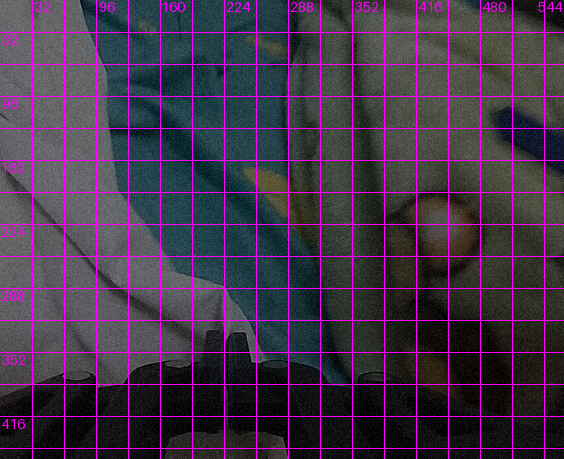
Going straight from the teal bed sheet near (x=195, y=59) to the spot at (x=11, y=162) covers 15.9 centimetres.
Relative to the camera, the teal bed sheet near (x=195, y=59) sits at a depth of 30.6 centimetres.
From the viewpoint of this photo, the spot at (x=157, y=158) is 27.2 centimetres away.
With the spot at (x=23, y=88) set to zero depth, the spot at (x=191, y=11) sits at 22.7 centimetres.
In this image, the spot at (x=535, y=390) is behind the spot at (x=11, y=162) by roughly 4.6 centimetres.
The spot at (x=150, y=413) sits 8.0 centimetres from the camera.
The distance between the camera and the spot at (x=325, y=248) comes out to 33.3 centimetres.
